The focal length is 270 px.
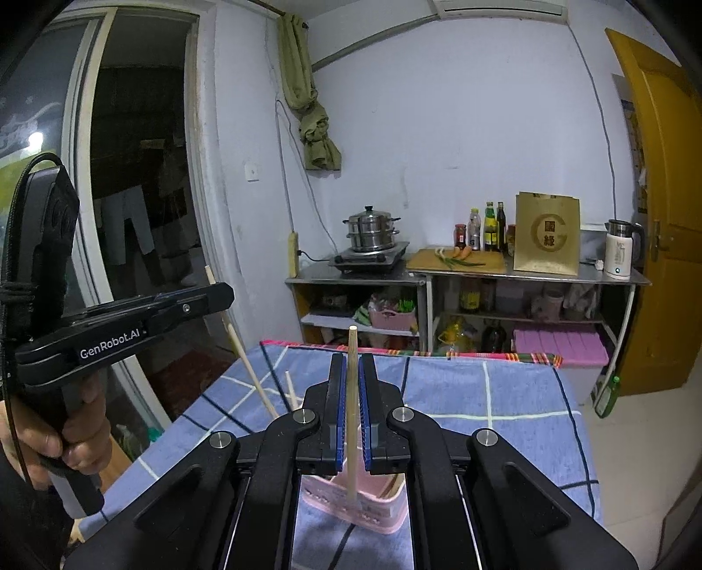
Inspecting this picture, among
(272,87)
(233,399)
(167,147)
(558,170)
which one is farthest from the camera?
(167,147)

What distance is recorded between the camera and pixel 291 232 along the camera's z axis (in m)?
1.43

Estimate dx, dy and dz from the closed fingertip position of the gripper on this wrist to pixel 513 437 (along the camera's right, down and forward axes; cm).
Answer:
(26.0, 19.0, 19.5)

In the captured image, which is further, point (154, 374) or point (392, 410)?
point (154, 374)

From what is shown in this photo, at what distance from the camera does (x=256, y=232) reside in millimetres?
1229

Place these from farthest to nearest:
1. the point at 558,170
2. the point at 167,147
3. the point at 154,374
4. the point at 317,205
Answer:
the point at 167,147
the point at 154,374
the point at 317,205
the point at 558,170

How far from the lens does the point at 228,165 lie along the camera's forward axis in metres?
1.04

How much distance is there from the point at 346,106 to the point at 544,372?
169.6 centimetres

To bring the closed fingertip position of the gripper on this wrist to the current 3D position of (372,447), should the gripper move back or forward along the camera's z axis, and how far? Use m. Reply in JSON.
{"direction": "back", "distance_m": 0.060}

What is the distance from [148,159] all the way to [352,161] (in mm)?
2296

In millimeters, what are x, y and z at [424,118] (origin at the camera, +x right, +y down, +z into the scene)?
(426, -988, 1241)

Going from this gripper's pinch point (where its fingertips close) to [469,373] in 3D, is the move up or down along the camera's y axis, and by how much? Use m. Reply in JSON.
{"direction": "down", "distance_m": 0.123}

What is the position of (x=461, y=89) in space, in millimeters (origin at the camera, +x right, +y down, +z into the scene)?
(622, -1133, 1072)

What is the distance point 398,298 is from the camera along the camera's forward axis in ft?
4.15

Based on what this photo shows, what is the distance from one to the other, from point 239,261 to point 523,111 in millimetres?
1670

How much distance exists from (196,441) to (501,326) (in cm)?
152.1

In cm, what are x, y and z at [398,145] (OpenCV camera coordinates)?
(28.3, -86.1, 137.3)

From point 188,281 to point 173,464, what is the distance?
235.7 cm

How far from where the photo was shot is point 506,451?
0.187 ft

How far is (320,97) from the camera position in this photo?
55.96 inches

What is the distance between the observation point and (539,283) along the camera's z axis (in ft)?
3.96

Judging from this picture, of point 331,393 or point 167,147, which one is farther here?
point 167,147

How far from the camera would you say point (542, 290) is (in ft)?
3.96

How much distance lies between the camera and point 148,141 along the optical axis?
1.92m

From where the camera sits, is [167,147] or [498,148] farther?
[167,147]

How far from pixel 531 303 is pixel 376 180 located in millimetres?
1136

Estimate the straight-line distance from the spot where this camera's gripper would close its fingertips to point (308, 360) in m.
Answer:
0.52
